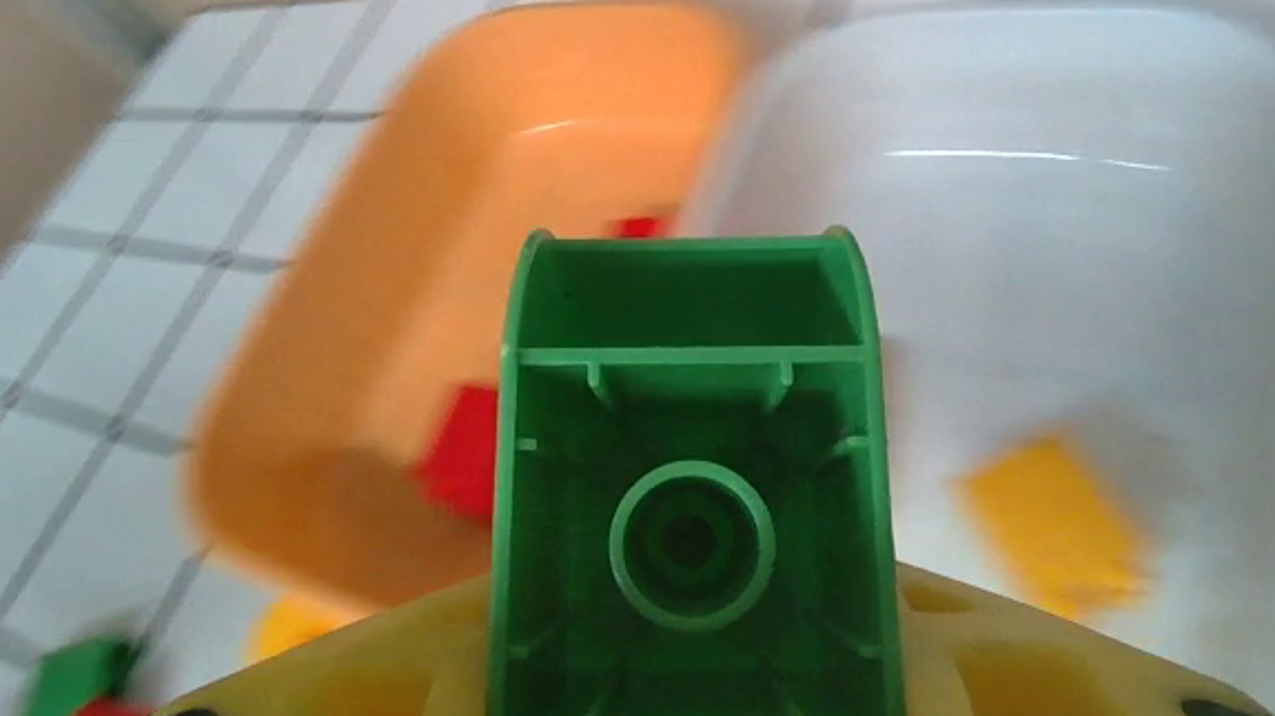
The estimated width of the studs-up yellow brick near column 1072, row 548 is 0.031 meters.
The 3D distance between the orange bin near column 564, row 118 and the studs-up yellow brick near column 1072, row 548 comes to 0.280 meters.
The distance between the lens and the orange bin near column 564, row 118 is 0.406 meters.
